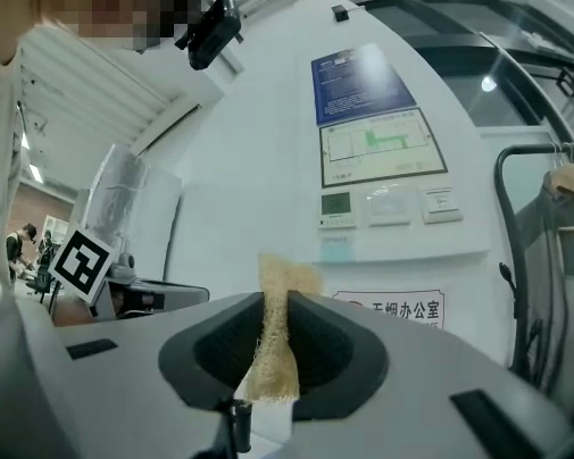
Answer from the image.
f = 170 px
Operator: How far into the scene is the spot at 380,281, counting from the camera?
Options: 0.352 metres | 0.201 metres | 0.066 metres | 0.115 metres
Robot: 0.352 metres
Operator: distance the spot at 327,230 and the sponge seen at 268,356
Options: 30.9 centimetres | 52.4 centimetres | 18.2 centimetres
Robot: 30.9 centimetres
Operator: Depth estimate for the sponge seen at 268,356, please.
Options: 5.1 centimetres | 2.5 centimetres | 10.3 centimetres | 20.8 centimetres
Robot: 10.3 centimetres
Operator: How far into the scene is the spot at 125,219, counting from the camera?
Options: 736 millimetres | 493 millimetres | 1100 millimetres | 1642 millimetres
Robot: 493 millimetres
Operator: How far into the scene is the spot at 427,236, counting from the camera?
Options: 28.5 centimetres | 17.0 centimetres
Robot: 28.5 centimetres
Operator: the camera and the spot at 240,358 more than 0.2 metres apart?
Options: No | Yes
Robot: No
